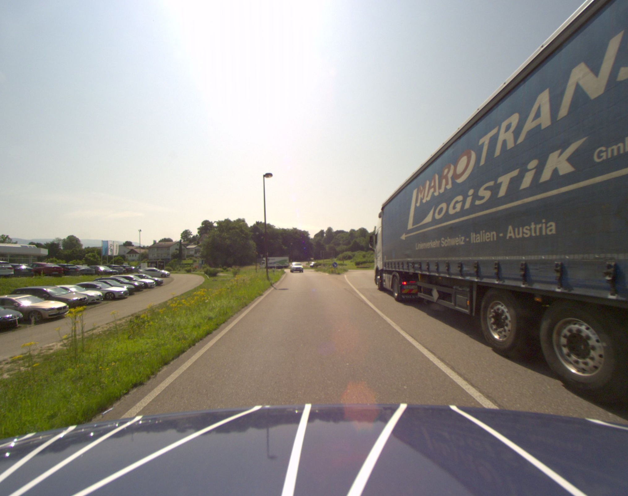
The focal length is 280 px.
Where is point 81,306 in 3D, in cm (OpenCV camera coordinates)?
(-1691, 427, 1990)

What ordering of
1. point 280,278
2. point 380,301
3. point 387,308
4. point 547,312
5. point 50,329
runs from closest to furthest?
point 547,312, point 387,308, point 380,301, point 50,329, point 280,278

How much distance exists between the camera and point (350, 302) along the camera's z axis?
10673mm

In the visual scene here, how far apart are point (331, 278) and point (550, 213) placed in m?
21.8

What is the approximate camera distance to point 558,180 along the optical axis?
3.19 m

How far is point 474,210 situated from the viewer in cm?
481

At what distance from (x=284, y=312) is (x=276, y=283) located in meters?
11.9

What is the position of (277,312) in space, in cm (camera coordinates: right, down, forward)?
(-123, 212, 912)

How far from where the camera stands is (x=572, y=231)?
2.97 metres

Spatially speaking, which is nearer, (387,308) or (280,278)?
(387,308)

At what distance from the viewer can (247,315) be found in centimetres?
871

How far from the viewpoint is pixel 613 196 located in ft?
8.45

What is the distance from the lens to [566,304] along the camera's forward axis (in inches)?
119

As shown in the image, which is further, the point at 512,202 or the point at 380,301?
the point at 380,301

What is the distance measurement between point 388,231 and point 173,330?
820 centimetres

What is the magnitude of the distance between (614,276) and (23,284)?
110 feet

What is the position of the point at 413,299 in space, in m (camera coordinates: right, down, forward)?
(3.06, 1.62, 8.71)

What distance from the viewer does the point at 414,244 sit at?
802 centimetres

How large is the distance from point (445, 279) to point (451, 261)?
18.5 inches

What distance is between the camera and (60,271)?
91.9 ft

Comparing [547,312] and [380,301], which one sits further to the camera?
[380,301]

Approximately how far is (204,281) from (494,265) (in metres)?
39.6

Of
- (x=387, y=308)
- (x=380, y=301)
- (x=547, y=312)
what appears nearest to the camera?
(x=547, y=312)
